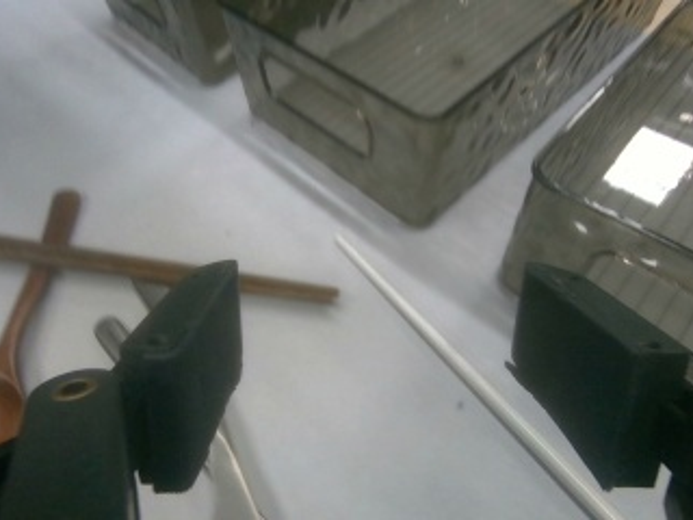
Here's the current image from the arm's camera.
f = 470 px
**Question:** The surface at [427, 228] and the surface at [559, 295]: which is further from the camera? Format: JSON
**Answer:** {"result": "surface at [427, 228]"}

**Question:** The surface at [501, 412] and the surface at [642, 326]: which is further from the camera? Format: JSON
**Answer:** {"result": "surface at [501, 412]"}

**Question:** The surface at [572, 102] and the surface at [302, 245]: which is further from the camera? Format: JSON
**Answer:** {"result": "surface at [572, 102]"}

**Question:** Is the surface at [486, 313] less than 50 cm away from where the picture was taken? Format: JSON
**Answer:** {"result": true}

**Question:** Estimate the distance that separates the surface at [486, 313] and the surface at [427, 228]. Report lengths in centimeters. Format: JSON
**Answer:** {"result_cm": 5.6}

